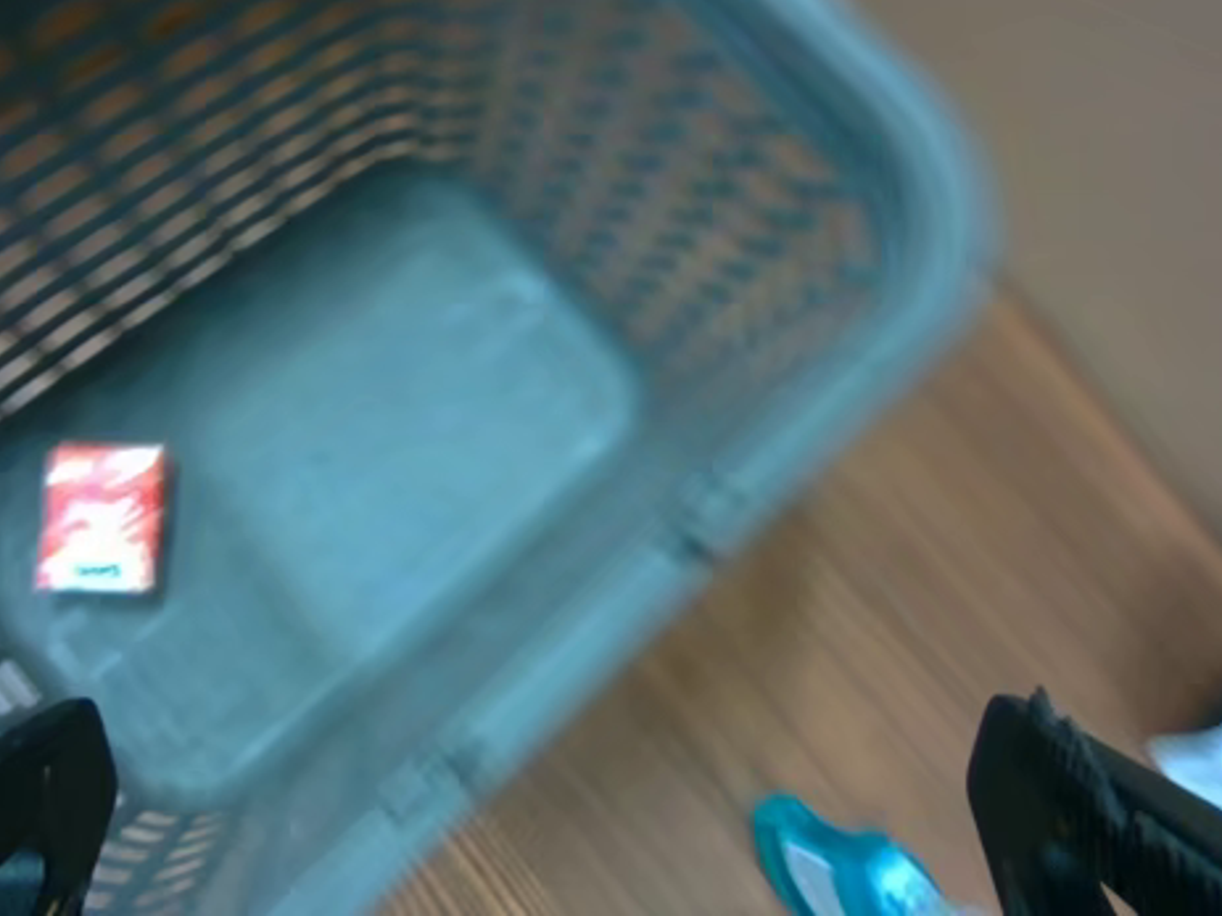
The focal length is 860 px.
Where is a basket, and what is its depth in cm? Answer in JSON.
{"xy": [494, 244], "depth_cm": 52.7}
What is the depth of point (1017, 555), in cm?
57.1
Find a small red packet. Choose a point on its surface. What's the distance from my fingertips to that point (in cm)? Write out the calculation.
Where the fingertips would meet: at (537, 745), depth ≈ 9.5 cm
Small red packet: at (101, 537), depth ≈ 42.6 cm
Forward = object depth - fingertip depth = 42.6 - 9.5 = 33.1 cm
Right of the fingertips ≈ -22.2 cm
Down from the fingertips ≈ 1.4 cm
Distance = √(forward² + right² + down²) = √(33.1² + (-22.2)² + 1.4²) = 39.9 cm
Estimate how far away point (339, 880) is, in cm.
20.5
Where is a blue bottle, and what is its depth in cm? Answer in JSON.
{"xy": [840, 875], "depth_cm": 39.4}
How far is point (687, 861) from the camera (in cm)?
48.9
